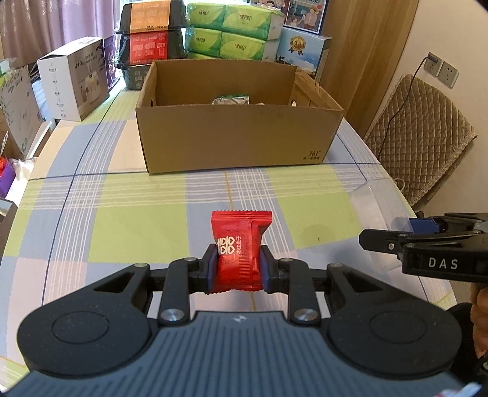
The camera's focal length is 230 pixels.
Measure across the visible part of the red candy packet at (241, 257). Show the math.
Physical size ≈ 5.7 cm
Endpoints: (241, 210), (241, 290)
Size in the image = 290 - 210 = 80 px
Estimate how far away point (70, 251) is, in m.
0.26
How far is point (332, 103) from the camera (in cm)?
37.2
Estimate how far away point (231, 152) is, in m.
0.37
